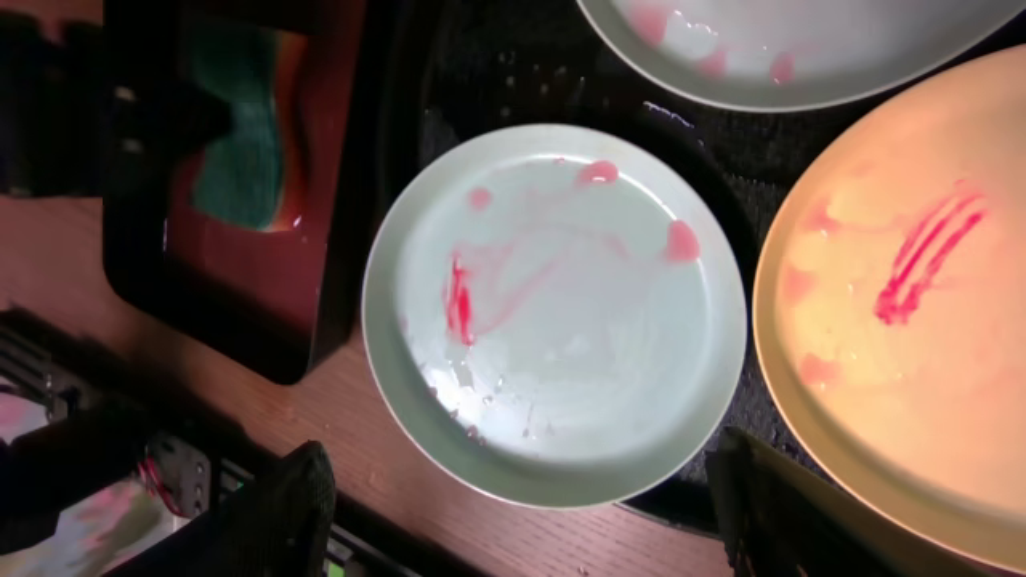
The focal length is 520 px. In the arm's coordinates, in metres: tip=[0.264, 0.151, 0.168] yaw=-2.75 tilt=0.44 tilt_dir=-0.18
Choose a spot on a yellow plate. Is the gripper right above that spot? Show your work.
Yellow plate: at (895, 369)
Spot straight below the gripper: (642, 295)
Gap right in the picture ≈ 0.107 m
Gap up in the picture ≈ -0.024 m
Picture right, in the arm's axes = (cos(yaw), sin(yaw)) = (cos(-2.75), sin(-2.75)) = (-0.924, -0.382)
Picture up, in the arm's axes = (-sin(yaw), cos(yaw)) = (0.382, -0.924)
Move = gap right × picture right + gap up × picture up = 0.107 × (-0.924, -0.382) + (-0.024) × (0.382, -0.924) = (-0.108, -0.019) m
Goal = tip + move = (0.264, 0.151) + (-0.108, -0.019) = (0.156, 0.132) m
Distance to move = √((-0.108)² + (-0.019)²) = 0.110 m
Lined up (within 0.02 m)? 0.110 ≥ 0.02, so no
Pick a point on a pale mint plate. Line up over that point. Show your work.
Pale mint plate: at (553, 295)
Spot straight below the gripper: (642, 295)
Gap right in the picture ≈ -0.044 m
Gap up in the picture ≈ -0.004 m
Picture right, in the arm's axes = (cos(yaw), sin(yaw)) = (cos(-2.75), sin(-2.75)) = (-0.924, -0.382)
Picture up, in the arm's axes = (-sin(yaw), cos(yaw)) = (0.382, -0.924)
Move = gap right × picture right + gap up × picture up = -0.044 × (-0.924, -0.382) + (-0.004) × (0.382, -0.924) = (0.039, 0.021) m
Goal = tip + move = (0.264, 0.151) + (0.039, 0.021) = (0.303, 0.172) m
Distance to move = √(0.039² + 0.021²) = 0.044 m
Lined up already (within 0.02 m)? 0.044 ≥ 0.02, so no
